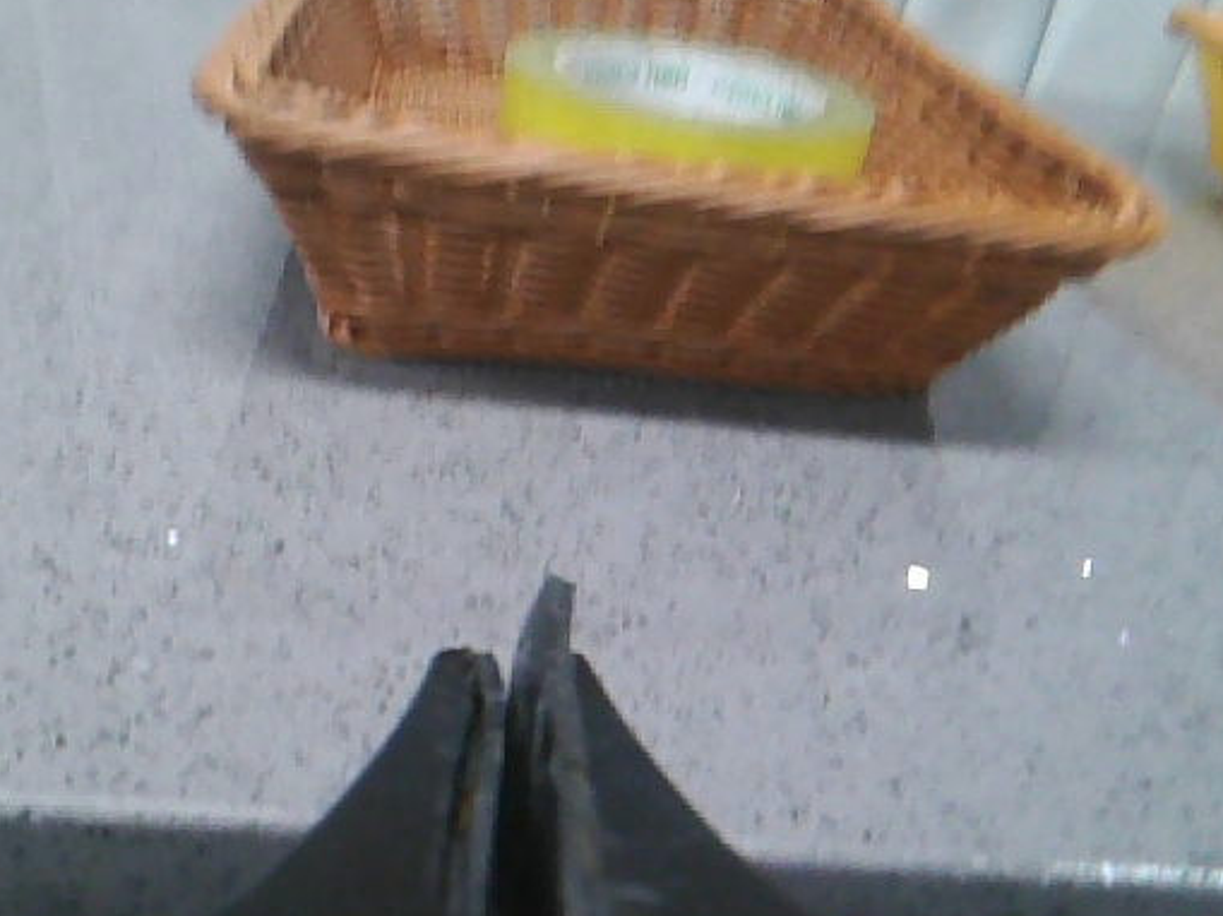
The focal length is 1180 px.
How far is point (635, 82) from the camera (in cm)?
38.1
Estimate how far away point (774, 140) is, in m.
0.31
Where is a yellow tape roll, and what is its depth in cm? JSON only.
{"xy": [580, 90], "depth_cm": 32.1}
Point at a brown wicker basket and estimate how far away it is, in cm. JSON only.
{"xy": [452, 239], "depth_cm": 27.8}
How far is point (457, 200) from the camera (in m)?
0.27
